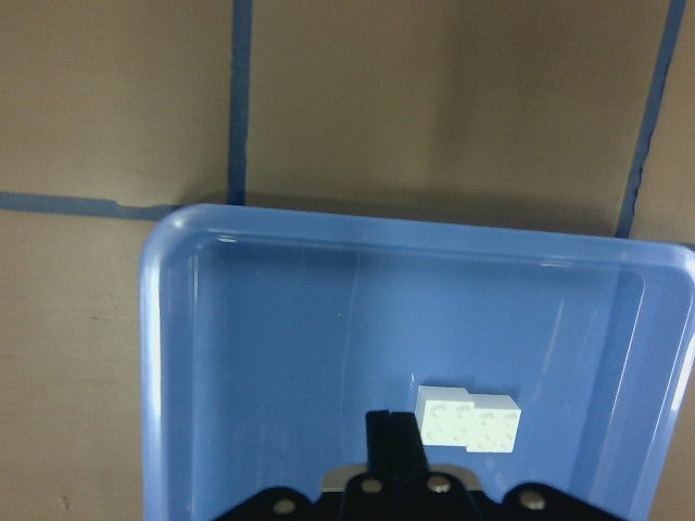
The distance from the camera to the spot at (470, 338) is 12.8 in.
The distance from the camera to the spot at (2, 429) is 12.0 in.
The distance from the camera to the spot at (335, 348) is 12.4 in.
